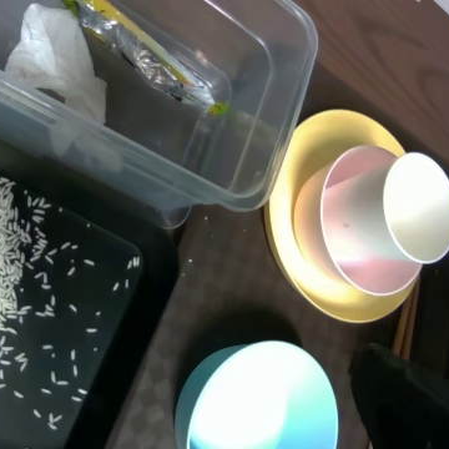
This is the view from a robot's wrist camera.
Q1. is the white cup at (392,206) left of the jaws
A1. no

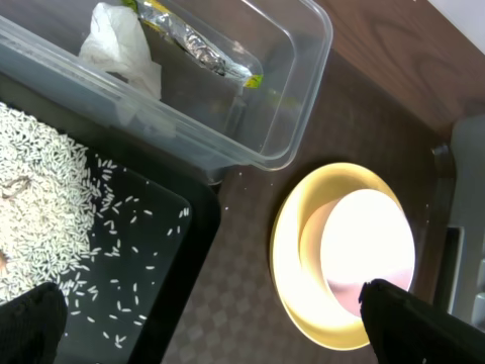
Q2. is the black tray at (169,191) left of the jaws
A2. yes

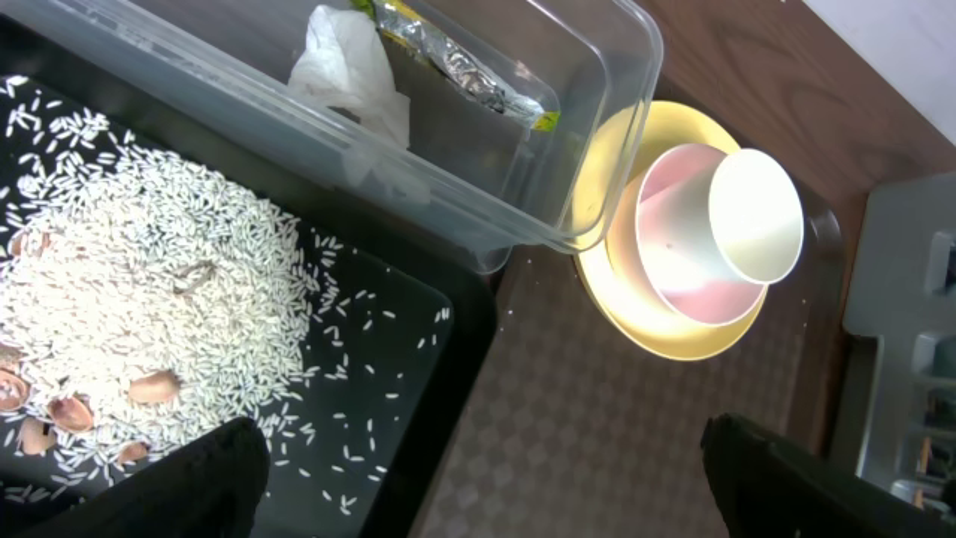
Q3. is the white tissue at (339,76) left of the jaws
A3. yes

